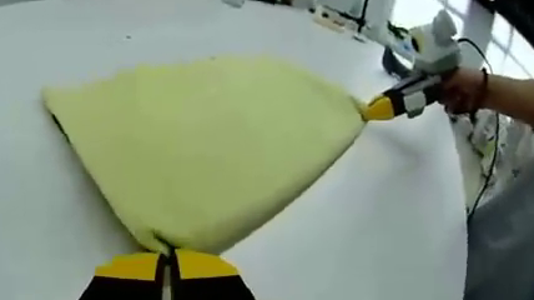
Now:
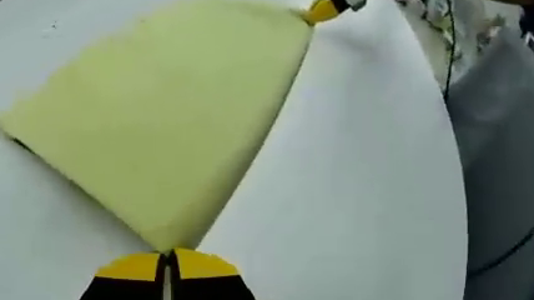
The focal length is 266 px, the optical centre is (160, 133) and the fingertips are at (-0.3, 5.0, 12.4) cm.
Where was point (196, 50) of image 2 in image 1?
[253, 105]
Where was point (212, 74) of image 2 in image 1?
[262, 131]
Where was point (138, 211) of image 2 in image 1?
[147, 224]
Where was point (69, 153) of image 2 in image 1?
[99, 150]
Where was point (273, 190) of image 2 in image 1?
[283, 254]
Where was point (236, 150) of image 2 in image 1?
[258, 203]
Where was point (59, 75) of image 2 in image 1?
[117, 80]
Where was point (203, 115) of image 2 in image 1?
[241, 165]
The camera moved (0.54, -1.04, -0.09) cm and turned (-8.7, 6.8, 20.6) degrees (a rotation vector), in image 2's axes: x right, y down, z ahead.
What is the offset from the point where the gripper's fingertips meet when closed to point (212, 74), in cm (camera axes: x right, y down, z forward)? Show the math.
In image 1: (262, 131)
Lens distortion: small
Without the rotation = (262, 131) rotated by (8.7, -6.8, -20.6) degrees = (215, 62)
Shift in y = 62 − 74 = -12 px
Pixels from centre = 62 − 133 = -71 px
Depth = (focal length × move down − pixels from centre × move ahead) ÷ shift = (266 × (-1.04) − (-71) × (-0.09)) ÷ (-12) = (-276.64 − 6.39) ÷ (-12) = -283.03 ÷ (-12) = 23.6 cm
Right of the camera ≈ 4.8 cm
Down from the camera ≈ -5.4 cm
From the fingertips = (right, down, depth) − fingertips = (4.8, -5.4, 23.6) − (-0.3, 5.0, 12.4) = (5.1, -10.4, 11.2) cm
Would closing now pinch that exact spot? no
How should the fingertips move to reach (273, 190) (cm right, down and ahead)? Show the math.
In image 1: (283, 254)
Lens distortion: too large to triangulate
Estimated depth ≈ 15.7 cm
Right of the camera ≈ 7.3 cm
Down from the camera ≈ 3.7 cm
From the fingertips = (right, down, depth) − fingertips = (7.3, 3.7, 15.7) − (-0.3, 5.0, 12.4) = (7.6, -1.3, 3.3) cm
Would closing now pinch that exact spot? no
